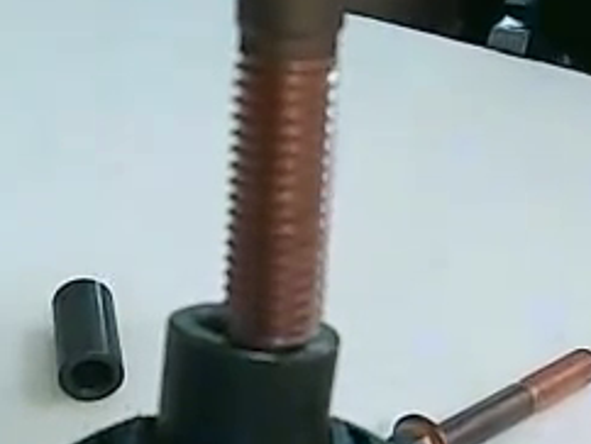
From the viewpoint of this photo, the loose copper bolt is 29.2 centimetres away.
The actual distance between the loose copper bolt at (506, 408) and the loose black sleeve at (89, 340) is close to 11.6 centimetres.
Edge to edge, the loose black sleeve spans 1.8 centimetres.
